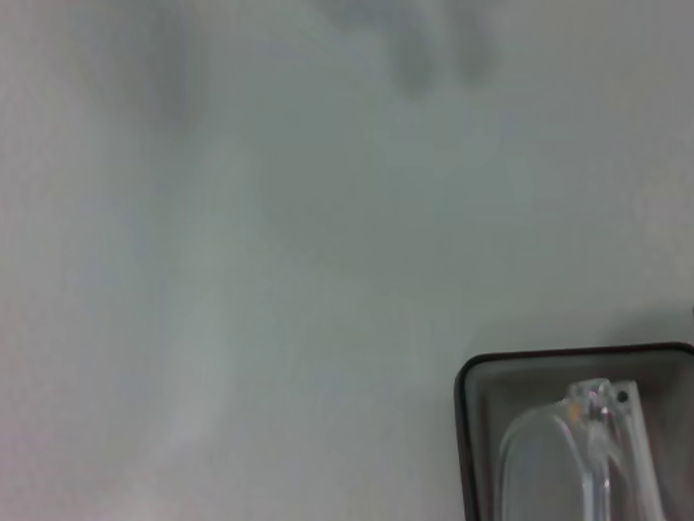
point 6,117 depth: 27 centimetres
point 201,253 depth: 26 centimetres
lens-to-point 63,172 distance: 26 centimetres
camera-to-point 70,184 distance: 26 centimetres
viewer distance to point 144,363: 25 centimetres
point 529,355 distance from viewpoint: 24 centimetres
point 603,22 camera distance: 28 centimetres
